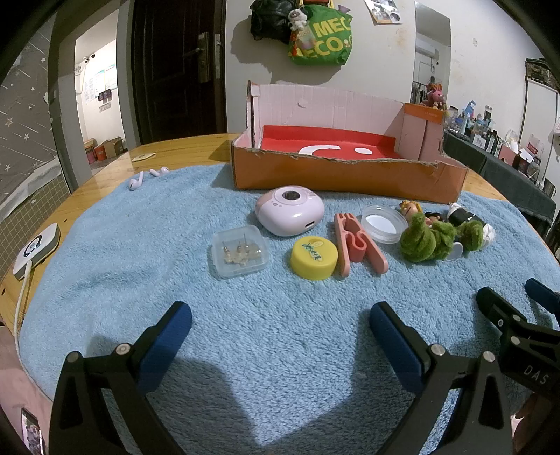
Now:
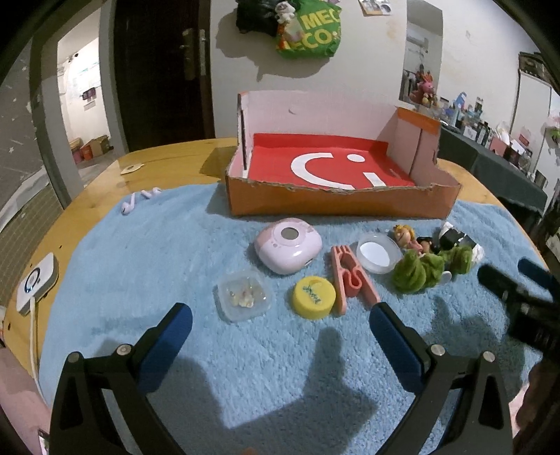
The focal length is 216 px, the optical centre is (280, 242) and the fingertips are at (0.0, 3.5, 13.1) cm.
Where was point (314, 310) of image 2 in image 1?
[314, 267]
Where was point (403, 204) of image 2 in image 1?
[408, 184]
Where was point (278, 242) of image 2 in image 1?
[278, 201]
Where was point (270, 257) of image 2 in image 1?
[269, 216]
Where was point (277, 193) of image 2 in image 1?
[281, 164]
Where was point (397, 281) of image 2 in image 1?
[405, 248]
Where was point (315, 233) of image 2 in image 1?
[318, 197]
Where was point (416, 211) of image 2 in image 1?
[422, 193]
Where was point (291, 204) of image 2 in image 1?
[294, 176]
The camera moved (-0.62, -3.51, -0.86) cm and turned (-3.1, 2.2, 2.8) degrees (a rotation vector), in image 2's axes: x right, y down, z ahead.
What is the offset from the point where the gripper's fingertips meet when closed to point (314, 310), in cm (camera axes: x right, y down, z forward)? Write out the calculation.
Same point in image 1: (314, 267)
Lens distortion: small
Corrected for the turn = (314, 267) rotated by (3.1, -2.2, -2.8) degrees = (306, 254)
Parallax in y = 254 - 310 = -56 px
Pixels from centre = 254 - 242 = 12 px
Depth = (focal length · move down - pixels from centre · move ahead) / parallax = (216 · (-3.51) - 12 · (-0.86)) / (-56) = (-758.16 - (-10.32)) / (-56) = -747.84 / (-56) = 13.4 cm
Right of the camera ≈ 2.2 cm
Down from the camera ≈ 4.4 cm
From the fingertips = (right, down, depth) - fingertips = (2.2, 4.4, 13.4) - (0.0, 3.5, 13.1) = (2.2, 0.9, 0.3) cm
Between the fingers? maybe
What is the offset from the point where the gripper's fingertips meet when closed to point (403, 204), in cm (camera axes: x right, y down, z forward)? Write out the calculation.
Same point in image 1: (408, 184)
Lens distortion: too large to triangulate
Depth by eye ≈ 19.2 cm
Right of the camera ≈ 12.5 cm
Down from the camera ≈ -3.9 cm
From the fingertips = (right, down, depth) - fingertips = (12.5, -3.9, 19.2) - (0.0, 3.5, 13.1) = (12.5, -7.4, 6.1) cm
Between the fingers? no
